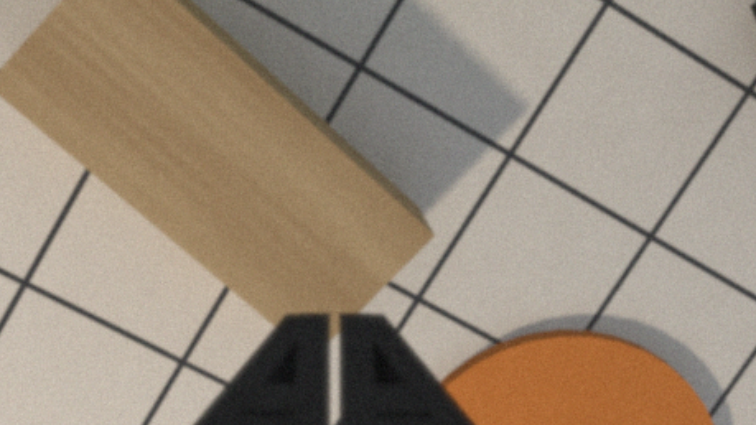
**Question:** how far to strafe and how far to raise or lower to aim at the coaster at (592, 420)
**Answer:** 2.7 inches right, then 4.4 inches down.

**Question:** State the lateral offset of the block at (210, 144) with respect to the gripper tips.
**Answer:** 1.1 inches left.

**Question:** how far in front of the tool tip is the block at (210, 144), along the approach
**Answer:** 3.5 inches.

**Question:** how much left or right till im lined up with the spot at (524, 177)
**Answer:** 1.9 inches right.

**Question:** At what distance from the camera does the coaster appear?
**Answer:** 8.7 inches.

